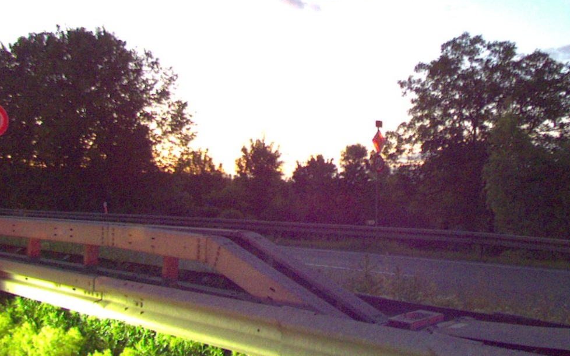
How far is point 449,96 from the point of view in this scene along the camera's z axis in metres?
33.2

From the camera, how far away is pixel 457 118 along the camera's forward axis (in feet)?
119

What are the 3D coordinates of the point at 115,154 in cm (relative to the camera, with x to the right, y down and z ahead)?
(-973, -131, 3389)

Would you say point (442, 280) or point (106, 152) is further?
point (106, 152)

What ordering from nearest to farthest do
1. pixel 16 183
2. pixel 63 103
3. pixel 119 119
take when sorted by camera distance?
pixel 63 103
pixel 119 119
pixel 16 183

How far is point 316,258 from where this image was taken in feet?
51.4

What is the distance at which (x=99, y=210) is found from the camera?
112ft

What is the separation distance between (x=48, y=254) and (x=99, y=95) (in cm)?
2770

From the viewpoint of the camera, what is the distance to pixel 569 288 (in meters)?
10.3

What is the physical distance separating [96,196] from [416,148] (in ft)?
63.6

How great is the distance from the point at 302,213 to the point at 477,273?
27105 millimetres

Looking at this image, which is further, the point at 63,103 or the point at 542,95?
the point at 63,103

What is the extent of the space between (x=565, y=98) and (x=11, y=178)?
3781 centimetres

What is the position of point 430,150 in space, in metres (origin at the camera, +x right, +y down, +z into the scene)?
(7.95, -1.47, 31.44)

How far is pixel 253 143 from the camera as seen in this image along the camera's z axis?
42466 mm

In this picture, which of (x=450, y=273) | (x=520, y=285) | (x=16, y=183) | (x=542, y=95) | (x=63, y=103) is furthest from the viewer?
(x=16, y=183)

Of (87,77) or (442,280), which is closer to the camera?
(442,280)

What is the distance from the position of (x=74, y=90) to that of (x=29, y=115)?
197 inches

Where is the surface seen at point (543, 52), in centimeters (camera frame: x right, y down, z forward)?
(1480, -695, 3262)

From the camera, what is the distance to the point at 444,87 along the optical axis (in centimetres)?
3226

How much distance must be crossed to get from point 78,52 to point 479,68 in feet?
77.9

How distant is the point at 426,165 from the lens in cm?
3140

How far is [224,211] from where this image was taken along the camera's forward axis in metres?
61.2
